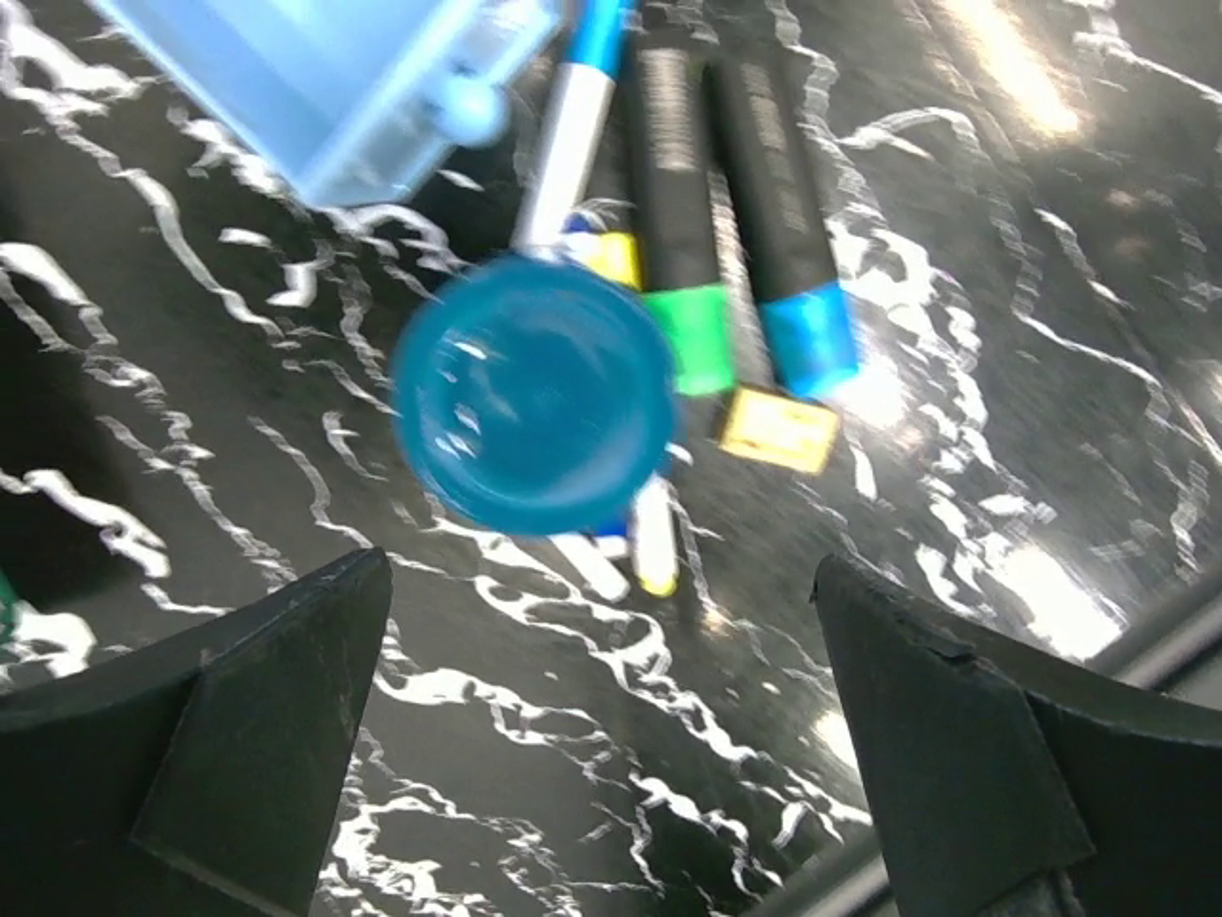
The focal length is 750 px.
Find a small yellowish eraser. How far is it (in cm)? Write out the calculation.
Location: (770, 428)
Edges: (727, 417), (833, 444)
Span in the image = √((833 - 727)² + (444 - 417)²) = 109 px
Actual span ≈ 3.7 cm
Depth = focal length · actual span / span in the image = 750 · 3.7 / 109 = 25.5 cm
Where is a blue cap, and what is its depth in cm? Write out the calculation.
Location: (537, 373)
Edges: (526, 256), (541, 534)
Span in the image = √((541 - 526)² + (534 - 256)²) = 278 px
Actual span ≈ 6.4 cm
Depth = focal length · actual span / span in the image = 750 · 6.4 / 278 = 17.3 cm
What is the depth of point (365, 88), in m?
0.21
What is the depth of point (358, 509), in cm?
25.8
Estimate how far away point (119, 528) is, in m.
0.26
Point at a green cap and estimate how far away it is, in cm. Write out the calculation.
Location: (694, 316)
Edges: (684, 290), (698, 394)
Span in the image = √((698 - 684)² + (394 - 290)²) = 105 px
Actual span ≈ 3.3 cm
Depth = focal length · actual span / span in the image = 750 · 3.3 / 105 = 23.6 cm
